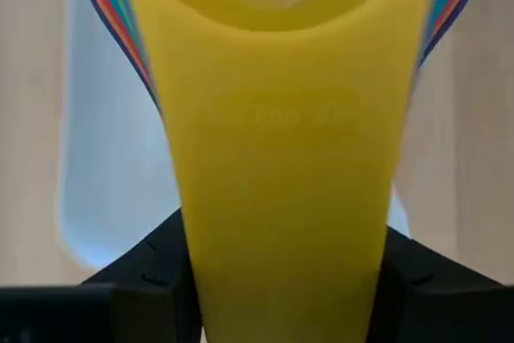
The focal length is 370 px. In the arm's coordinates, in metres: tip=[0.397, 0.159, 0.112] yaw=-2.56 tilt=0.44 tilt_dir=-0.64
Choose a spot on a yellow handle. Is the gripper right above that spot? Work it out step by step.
Yellow handle: at (281, 83)
Spot straight below the gripper: (268, 214)
Error right in the picture ~ 0.006 m
Error up in the picture ~ 0.024 m
Picture right, in the arm's axes = (cos(yaw), sin(yaw)) = (cos(-2.56), sin(-2.56)) = (-0.836, -0.549)
Picture up, in the arm's axes = (-sin(yaw), cos(yaw)) = (0.549, -0.836)
Move = error right * picture right + error up * picture up = 0.006 * (-0.836, -0.549) + 0.024 * (0.549, -0.836) = (0.008, -0.023) m
Target = tip + move = (0.397, 0.159) + (0.008, -0.023) = (0.405, 0.136) m
Length of the move = sqrt(0.008**2 + (-0.023)**2) = 0.024 m
Lined up (within 0.02 m)? 0.024 >= 0.02, so no
